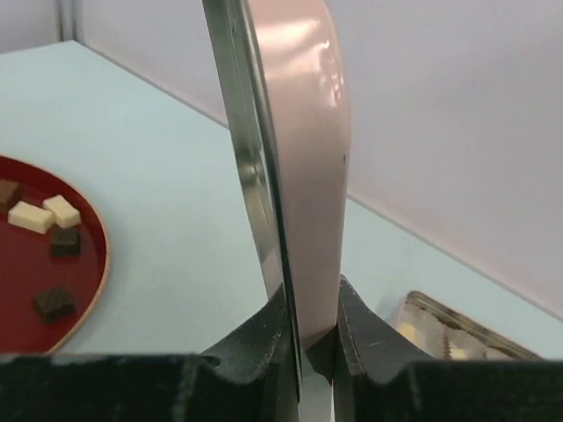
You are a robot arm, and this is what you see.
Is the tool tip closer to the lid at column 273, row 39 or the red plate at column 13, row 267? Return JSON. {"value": "lid"}
